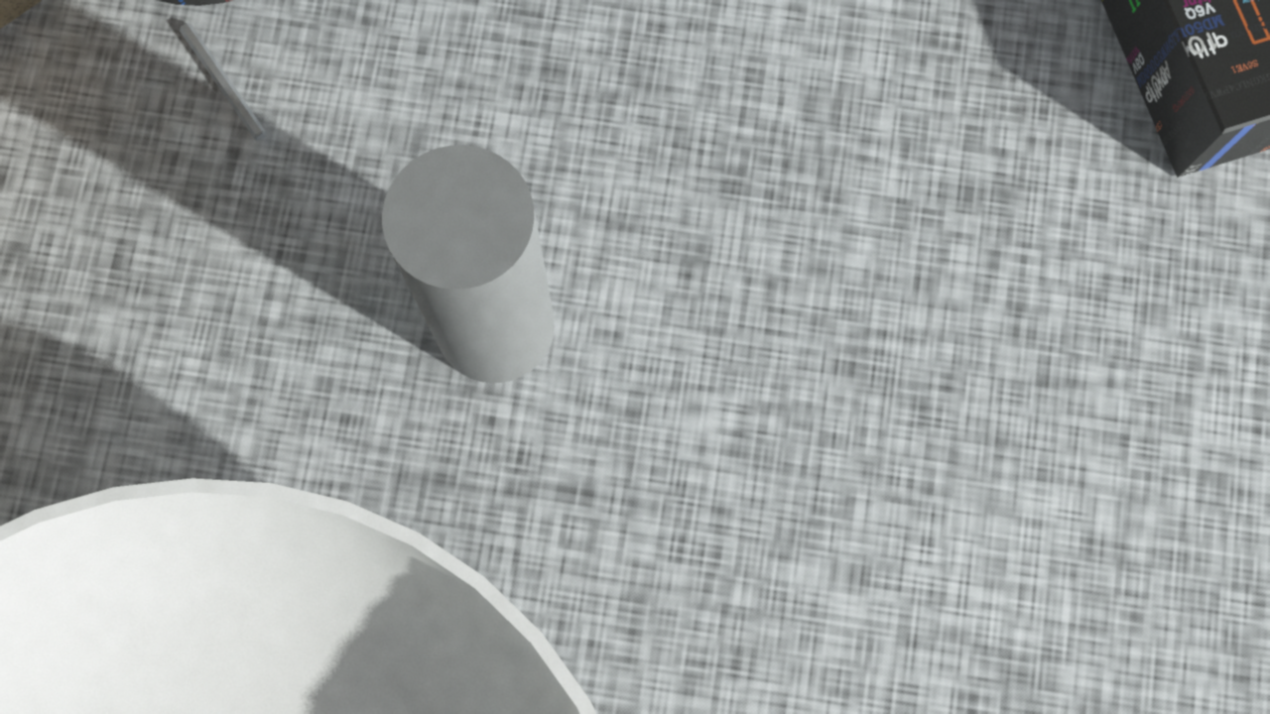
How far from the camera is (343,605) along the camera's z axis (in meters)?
0.345

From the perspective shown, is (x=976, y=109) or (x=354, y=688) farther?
(x=976, y=109)

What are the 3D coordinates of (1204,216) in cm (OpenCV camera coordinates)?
(14.9, -3.7, 39.0)

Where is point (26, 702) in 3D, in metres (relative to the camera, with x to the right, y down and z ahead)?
(-0.141, 0.080, 0.344)

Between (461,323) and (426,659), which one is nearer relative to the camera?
(461,323)

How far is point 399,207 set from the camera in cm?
29.9

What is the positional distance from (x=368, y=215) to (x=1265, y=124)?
22.7cm

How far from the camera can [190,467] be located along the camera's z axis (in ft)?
1.225

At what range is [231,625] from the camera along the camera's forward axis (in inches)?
13.80

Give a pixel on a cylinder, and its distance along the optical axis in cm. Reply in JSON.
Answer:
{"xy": [472, 260], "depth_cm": 29.6}

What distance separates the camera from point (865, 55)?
400 mm

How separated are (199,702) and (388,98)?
16.2 centimetres

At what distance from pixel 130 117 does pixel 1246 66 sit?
0.286m

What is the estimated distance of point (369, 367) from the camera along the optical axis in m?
0.380

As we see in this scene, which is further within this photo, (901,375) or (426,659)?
(901,375)

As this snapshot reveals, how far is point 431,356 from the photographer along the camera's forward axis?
38.0cm

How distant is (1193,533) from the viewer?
371mm
